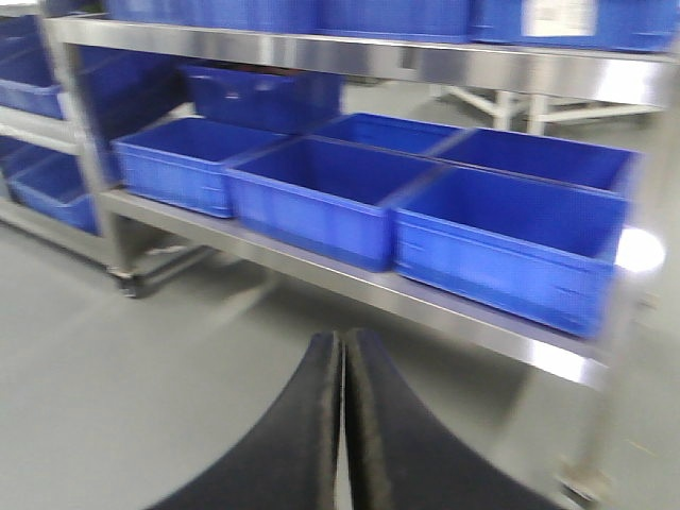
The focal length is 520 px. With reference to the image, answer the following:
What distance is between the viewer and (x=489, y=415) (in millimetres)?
1319

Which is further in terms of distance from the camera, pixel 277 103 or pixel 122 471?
pixel 277 103

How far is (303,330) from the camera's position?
1.646 m

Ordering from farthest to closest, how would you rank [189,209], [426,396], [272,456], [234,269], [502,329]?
[234,269], [189,209], [426,396], [502,329], [272,456]

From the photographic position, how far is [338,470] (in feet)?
3.857

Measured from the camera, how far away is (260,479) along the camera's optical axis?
6.4 cm

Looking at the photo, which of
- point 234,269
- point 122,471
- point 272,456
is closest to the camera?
point 272,456

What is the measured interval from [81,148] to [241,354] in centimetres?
78.9

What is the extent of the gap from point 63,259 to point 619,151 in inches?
76.78

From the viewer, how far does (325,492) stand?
62mm

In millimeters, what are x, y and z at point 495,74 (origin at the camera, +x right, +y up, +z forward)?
(246, 258, 840)

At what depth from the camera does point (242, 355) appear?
154.5 centimetres

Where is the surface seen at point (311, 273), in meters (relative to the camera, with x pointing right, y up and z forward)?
(-0.067, -0.085, 1.236)

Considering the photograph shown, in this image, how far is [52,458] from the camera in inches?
48.35

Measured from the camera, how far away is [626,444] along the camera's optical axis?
1.228 meters

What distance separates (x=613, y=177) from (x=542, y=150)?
19.8 centimetres

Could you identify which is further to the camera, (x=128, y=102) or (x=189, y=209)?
(x=128, y=102)

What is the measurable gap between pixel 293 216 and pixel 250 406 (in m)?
0.510

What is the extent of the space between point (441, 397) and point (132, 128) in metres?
1.280

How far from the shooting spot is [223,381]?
4.745 feet

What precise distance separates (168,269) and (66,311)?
362 mm

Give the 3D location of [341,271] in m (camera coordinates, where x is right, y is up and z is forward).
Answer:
(0.002, -0.078, 1.195)

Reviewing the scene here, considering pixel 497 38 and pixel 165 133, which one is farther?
pixel 165 133
